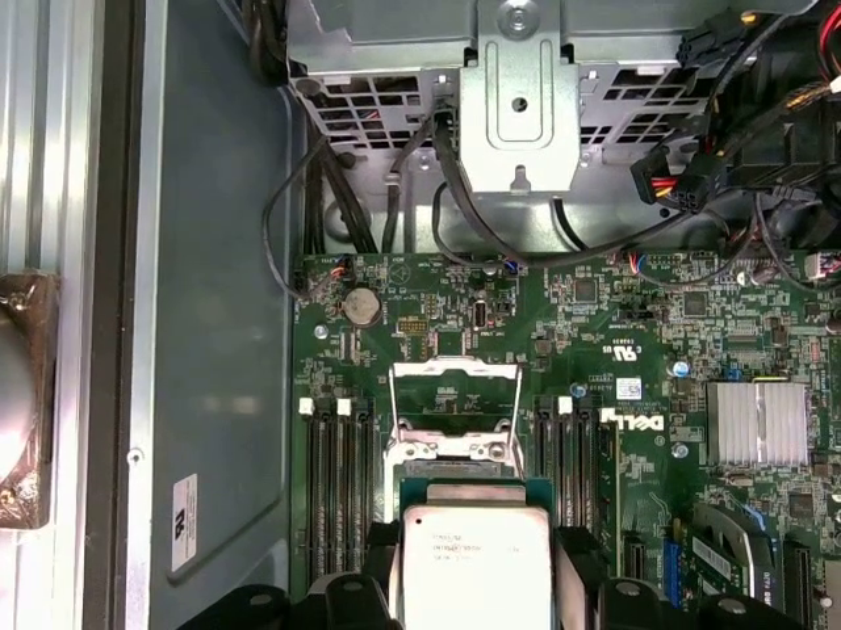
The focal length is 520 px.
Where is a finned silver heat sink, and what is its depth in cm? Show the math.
Location: (756, 424)
Endpoints: (757, 382), (757, 465)
Apparent size = 465 − 382 = 83 px
Physical size ≈ 4.2 cm
Distance = focal length × physical size ÷ apparent size = 520 × 4.2 ÷ 83 = 26.3 cm
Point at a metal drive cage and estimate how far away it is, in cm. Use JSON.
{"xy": [518, 92], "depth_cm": 20.9}
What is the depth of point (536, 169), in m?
0.207
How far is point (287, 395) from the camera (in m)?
0.289
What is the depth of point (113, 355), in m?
0.146
